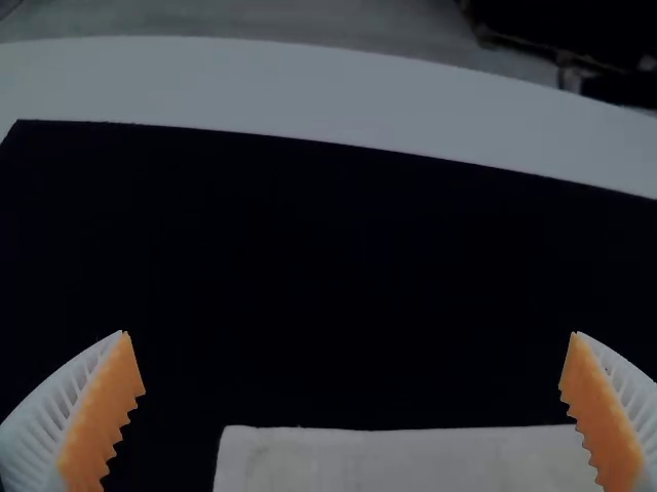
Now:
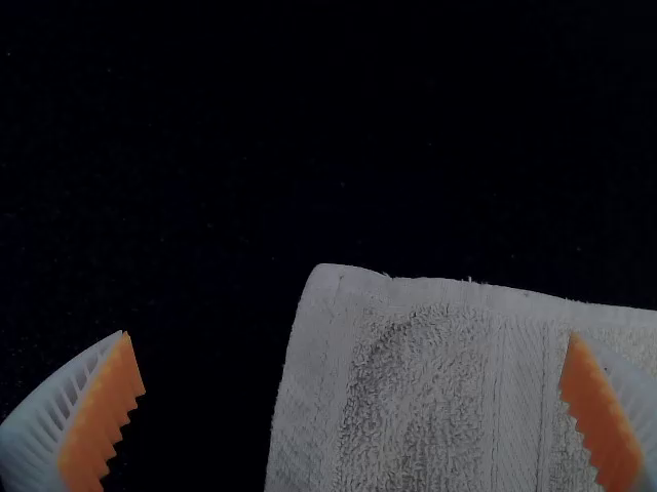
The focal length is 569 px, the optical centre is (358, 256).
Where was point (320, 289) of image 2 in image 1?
[226, 437]
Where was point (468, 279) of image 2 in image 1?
[298, 426]
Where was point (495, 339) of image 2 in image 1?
[314, 453]
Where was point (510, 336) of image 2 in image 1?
[323, 451]
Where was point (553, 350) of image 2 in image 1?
[349, 455]
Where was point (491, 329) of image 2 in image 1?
[311, 448]
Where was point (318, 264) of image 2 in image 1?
[225, 427]
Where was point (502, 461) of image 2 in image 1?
out of view
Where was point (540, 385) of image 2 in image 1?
[342, 472]
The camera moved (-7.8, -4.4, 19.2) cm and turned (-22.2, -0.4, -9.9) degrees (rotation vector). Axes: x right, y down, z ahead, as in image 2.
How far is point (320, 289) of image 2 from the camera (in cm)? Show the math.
Same point in image 1: (226, 437)
Lens distortion: too large to triangulate
Depth ≈ 16.0 cm
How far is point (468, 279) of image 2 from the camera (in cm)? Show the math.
Same point in image 1: (298, 426)
Lens distortion: too large to triangulate
Depth ≈ 17.6 cm
